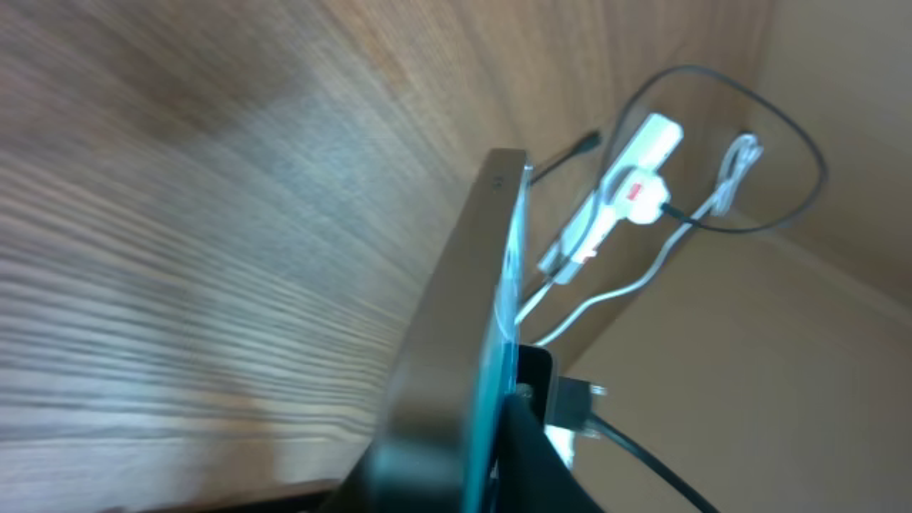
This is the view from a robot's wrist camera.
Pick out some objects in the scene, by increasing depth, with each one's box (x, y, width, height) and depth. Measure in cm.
black cable: [529, 130, 72, 57], 41.9 cm
white power plug: [611, 170, 59, 55], 45.2 cm
white power strip: [539, 113, 144, 171], 45.9 cm

